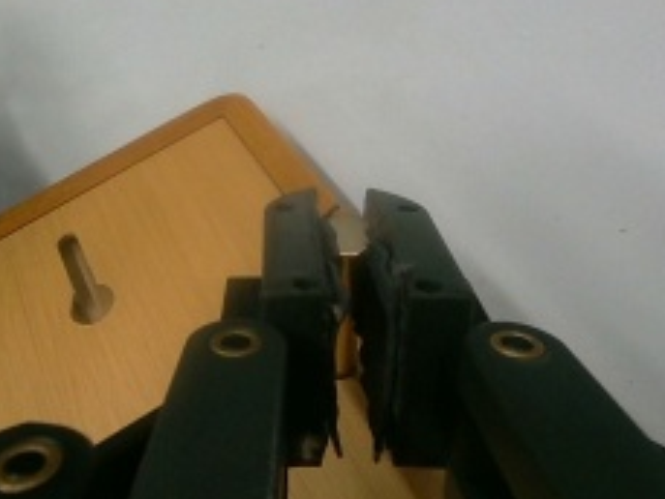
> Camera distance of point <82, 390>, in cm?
The camera is 12.7 centimeters from point <82, 390>.
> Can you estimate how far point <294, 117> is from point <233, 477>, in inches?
Best guess: 5.8 inches.
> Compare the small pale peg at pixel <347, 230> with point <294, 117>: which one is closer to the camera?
Going with the small pale peg at pixel <347, 230>.
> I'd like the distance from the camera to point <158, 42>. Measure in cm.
The camera is 22.2 centimeters from point <158, 42>.
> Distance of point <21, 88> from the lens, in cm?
Approximately 22.2 centimeters.
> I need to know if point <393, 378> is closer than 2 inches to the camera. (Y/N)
N
